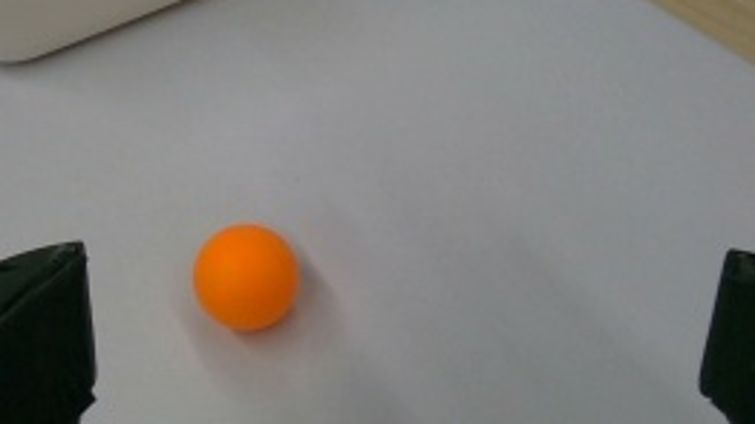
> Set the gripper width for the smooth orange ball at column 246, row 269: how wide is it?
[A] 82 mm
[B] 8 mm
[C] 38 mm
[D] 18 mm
C
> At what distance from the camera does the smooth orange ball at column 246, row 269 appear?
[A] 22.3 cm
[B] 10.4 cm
A
